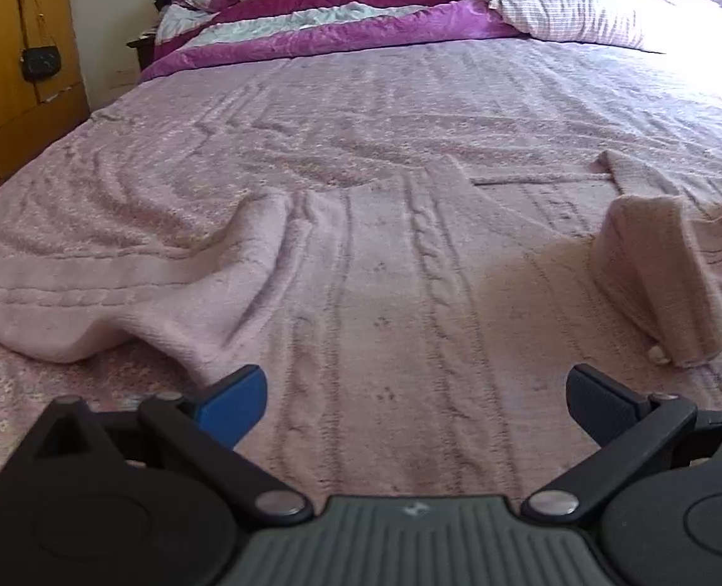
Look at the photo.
> The surface at (322, 180) and the surface at (664, 101): which one is nearer to the camera?
surface at (322, 180)
> Can you tell how far the surface at (597, 260) is from the camera in inches? Just the number.
9.9
> I want to know how far the surface at (613, 188) is from the camera. [inches] Just the number.
13.7
